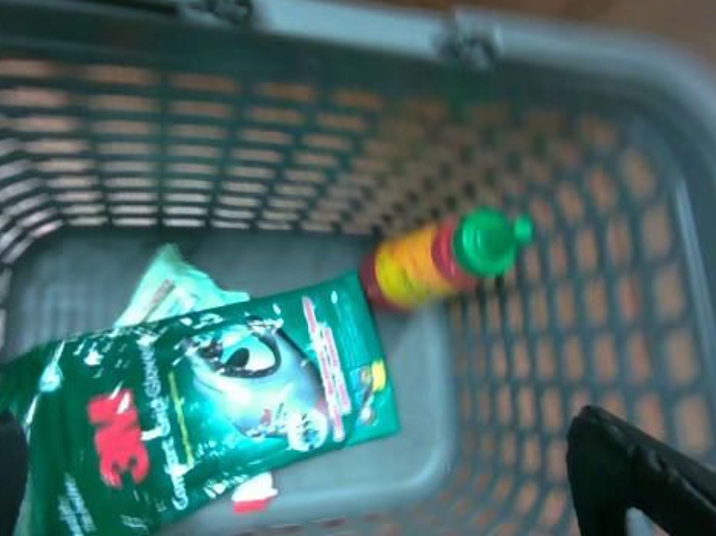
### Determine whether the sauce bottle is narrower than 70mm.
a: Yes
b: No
a

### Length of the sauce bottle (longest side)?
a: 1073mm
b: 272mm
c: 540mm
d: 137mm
d

